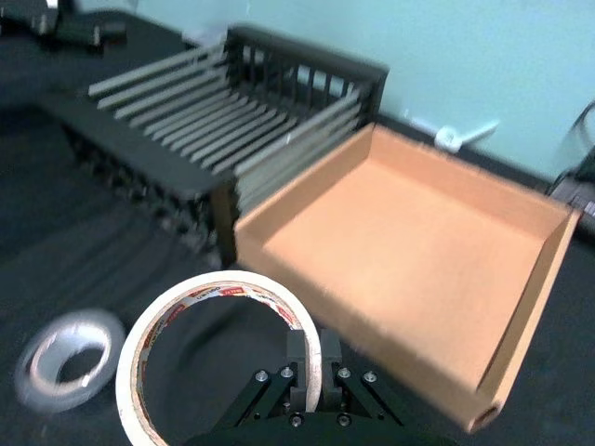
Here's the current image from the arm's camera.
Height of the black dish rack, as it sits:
8.8 centimeters
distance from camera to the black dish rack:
40.8 centimeters
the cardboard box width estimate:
20.2 centimeters
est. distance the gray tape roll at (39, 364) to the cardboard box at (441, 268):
28.7 centimeters
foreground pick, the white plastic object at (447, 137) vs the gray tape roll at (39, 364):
The gray tape roll
